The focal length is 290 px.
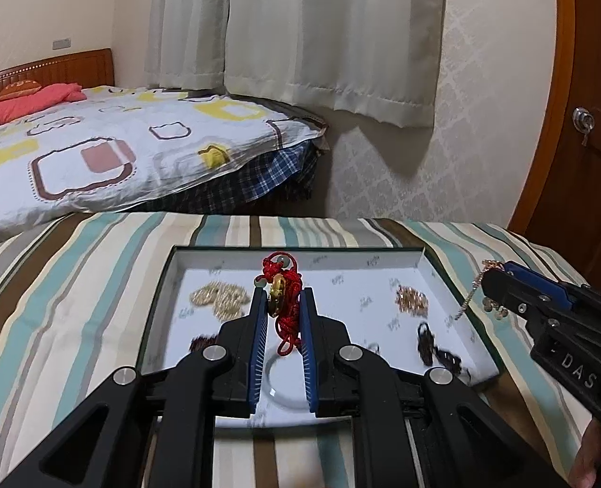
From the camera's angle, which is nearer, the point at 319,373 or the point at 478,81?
the point at 319,373

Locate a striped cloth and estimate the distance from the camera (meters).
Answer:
(47, 322), 0.218 meters

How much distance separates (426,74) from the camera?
66.9 cm

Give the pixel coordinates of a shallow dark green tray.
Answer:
(467,322)

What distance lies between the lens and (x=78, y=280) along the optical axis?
280 millimetres

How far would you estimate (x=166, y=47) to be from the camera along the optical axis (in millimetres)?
1103

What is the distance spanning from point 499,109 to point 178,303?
90.0 cm

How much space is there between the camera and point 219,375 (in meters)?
0.070

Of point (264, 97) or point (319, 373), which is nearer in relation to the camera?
point (319, 373)

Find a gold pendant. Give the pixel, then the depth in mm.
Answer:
(281, 299), 119 mm

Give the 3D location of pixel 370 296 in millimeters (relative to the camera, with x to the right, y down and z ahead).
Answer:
(83, 63, 339)

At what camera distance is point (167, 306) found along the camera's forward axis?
278 millimetres

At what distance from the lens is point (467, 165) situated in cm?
76.2

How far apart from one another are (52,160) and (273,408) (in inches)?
27.09

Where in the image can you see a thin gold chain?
(474,285)

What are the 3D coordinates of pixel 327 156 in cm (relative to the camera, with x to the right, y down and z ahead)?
(10.2, -32.4, 104.7)

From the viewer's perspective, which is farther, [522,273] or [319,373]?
[522,273]

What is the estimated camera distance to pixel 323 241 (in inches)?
16.33

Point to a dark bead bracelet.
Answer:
(203, 341)

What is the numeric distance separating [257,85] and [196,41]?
0.390 meters

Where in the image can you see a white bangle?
[279, 398]

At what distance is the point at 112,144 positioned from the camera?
587 mm

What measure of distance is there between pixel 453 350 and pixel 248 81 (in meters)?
1.103
